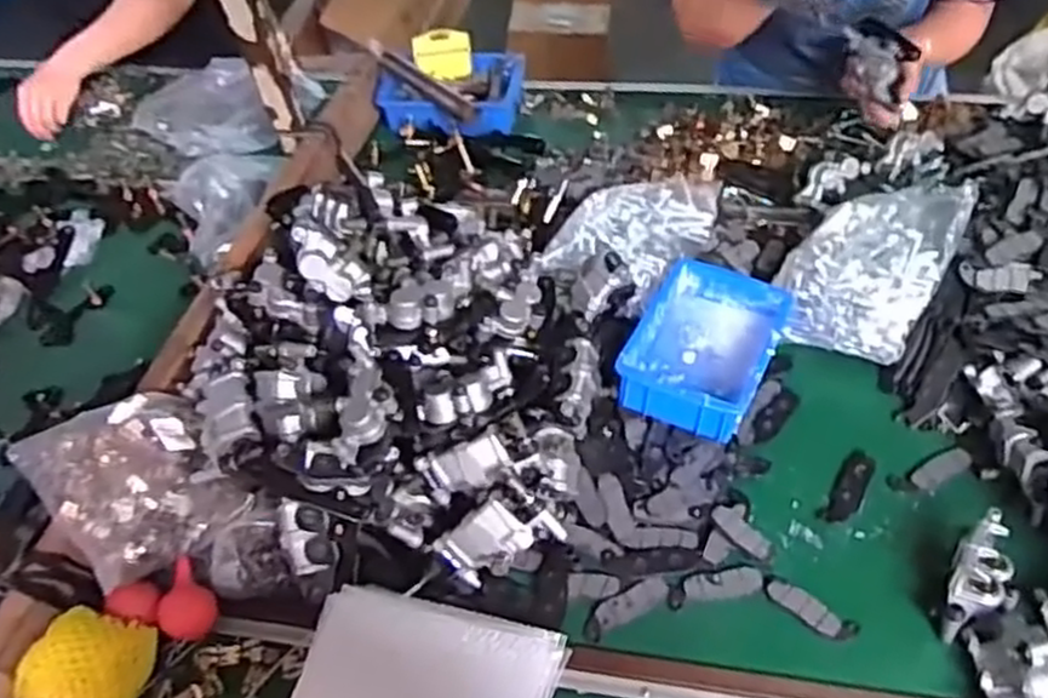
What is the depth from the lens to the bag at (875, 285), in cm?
97.2
